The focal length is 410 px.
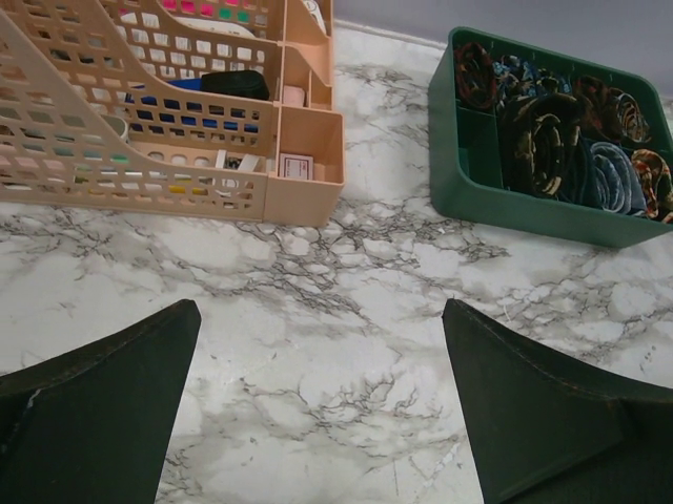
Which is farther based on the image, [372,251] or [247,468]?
[372,251]

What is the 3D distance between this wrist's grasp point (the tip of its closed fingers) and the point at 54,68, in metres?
0.242

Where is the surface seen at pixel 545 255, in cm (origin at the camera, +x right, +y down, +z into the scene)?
(25.6, -0.2, 51.2)

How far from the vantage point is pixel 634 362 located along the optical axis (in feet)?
1.584

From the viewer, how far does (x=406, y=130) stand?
21.12 inches

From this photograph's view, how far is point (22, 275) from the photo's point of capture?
36.9cm

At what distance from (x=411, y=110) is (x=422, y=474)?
0.434 meters

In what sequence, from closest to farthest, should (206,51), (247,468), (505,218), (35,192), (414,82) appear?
(247,468)
(35,192)
(206,51)
(505,218)
(414,82)

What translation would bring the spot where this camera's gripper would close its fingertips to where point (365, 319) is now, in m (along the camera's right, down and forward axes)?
(0.033, 0.046, 0.278)

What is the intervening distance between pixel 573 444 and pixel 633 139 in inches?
23.17

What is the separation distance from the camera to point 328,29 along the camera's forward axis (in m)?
0.520

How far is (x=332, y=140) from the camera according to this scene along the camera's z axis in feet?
1.408

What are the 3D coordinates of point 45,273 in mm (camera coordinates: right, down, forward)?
(-270, 15, 374)

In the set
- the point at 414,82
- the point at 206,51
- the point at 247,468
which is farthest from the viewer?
the point at 414,82

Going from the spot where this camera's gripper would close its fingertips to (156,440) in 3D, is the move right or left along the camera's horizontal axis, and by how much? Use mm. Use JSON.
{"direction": "left", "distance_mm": 45}

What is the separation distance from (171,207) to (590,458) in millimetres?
411

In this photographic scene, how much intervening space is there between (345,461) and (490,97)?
43.2 centimetres

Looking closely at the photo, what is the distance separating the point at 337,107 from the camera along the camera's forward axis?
524 mm

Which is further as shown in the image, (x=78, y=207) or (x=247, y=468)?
(x=78, y=207)

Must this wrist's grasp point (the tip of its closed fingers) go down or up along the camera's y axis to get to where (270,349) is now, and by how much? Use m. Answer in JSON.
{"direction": "down", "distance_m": 0.069}

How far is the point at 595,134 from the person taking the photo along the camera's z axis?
1.663 feet

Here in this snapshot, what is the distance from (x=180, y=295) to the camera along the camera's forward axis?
0.394 metres

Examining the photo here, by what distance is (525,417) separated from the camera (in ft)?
0.284

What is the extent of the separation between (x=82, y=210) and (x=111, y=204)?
3.1cm

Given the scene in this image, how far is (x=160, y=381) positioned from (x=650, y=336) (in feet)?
1.916

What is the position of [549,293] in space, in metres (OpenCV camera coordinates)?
(0.251, 0.044, 0.492)

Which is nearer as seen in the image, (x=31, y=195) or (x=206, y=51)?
(x=31, y=195)
